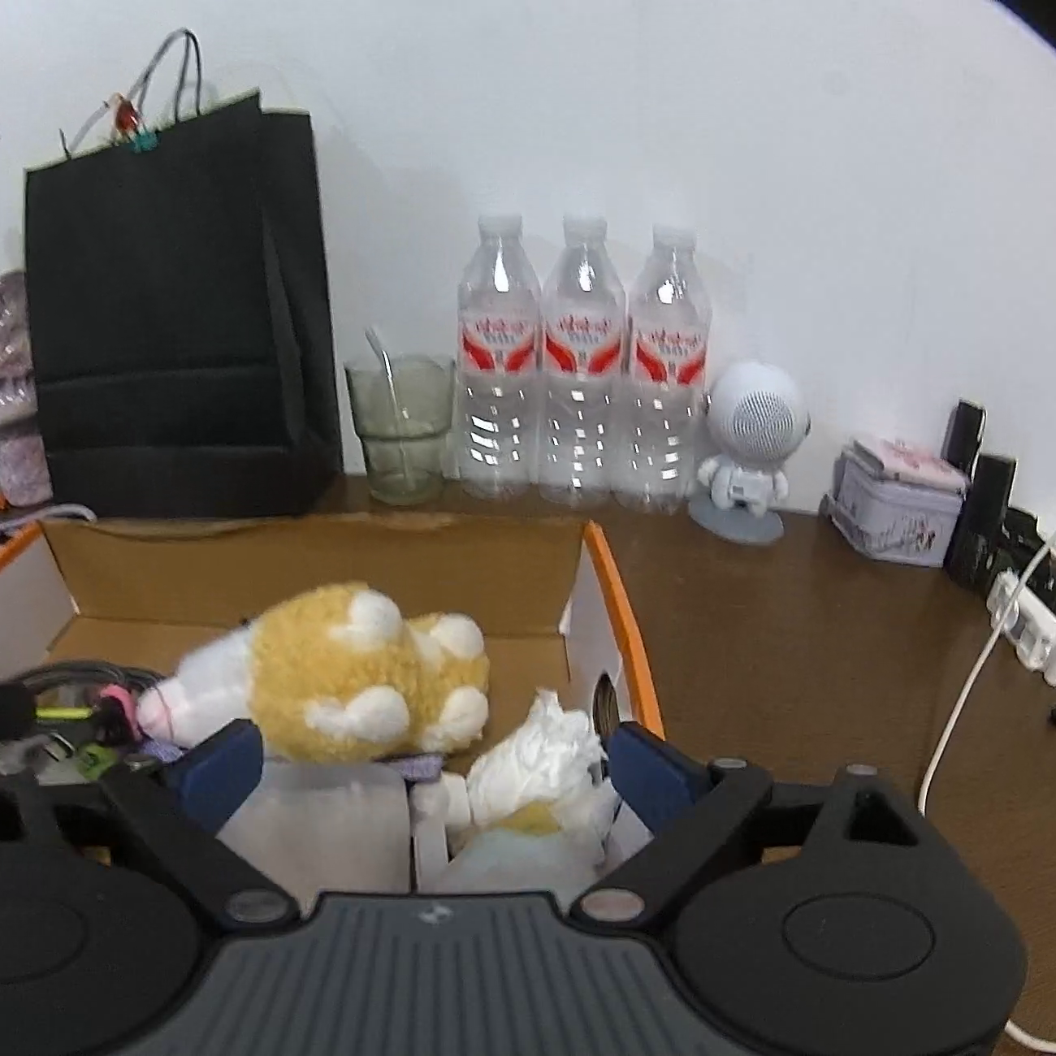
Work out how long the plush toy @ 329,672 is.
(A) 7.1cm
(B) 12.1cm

B

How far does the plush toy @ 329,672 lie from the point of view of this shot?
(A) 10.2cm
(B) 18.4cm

B

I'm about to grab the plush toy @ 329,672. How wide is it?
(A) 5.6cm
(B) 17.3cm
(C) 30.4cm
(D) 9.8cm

A

